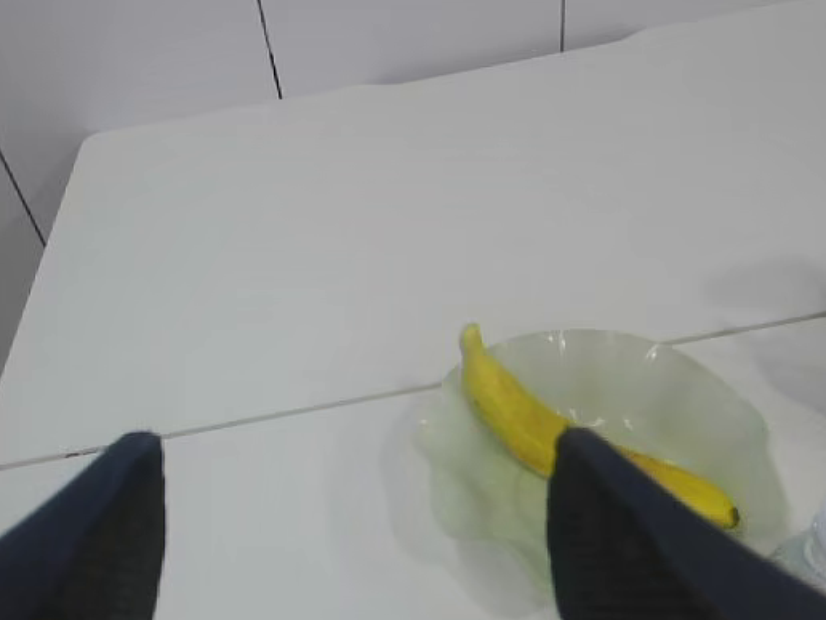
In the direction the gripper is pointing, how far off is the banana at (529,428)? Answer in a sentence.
The fingertips would draw even with the banana at (529,428) after a forward move of 36.9 cm.
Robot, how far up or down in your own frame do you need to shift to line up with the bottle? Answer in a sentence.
The tool-frame vertical offset from the gripper line to the bottle comes out to 14.3 cm down.
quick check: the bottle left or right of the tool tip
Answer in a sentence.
Aligning the TCP with the bottle requires a shift to the right.
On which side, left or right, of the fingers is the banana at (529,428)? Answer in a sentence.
To line up with the banana at (529,428), the gripper must shift right.
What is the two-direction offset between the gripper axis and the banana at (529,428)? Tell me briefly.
The gripper should go 12.5 cm right and 21.8 cm down.
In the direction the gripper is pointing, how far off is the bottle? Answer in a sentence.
The approach-axis offset between the TCP and the bottle is 15.6 cm.
